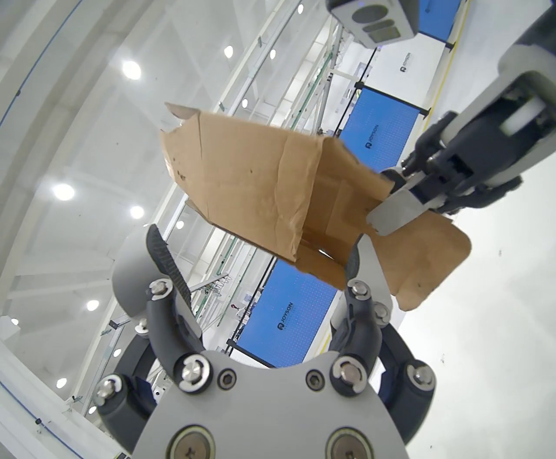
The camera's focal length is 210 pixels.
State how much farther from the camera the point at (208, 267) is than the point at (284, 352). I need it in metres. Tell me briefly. Depth difference is 4.50 m.
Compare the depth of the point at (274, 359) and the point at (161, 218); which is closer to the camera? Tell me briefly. The point at (274, 359) is closer.
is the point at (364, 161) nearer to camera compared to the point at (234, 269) Yes
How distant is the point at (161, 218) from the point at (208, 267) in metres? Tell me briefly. Straight line: 3.11 m.
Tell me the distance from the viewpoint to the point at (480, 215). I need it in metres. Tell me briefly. I'd estimate 0.34 m.
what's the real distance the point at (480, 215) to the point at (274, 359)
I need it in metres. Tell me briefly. It's about 2.89 m.
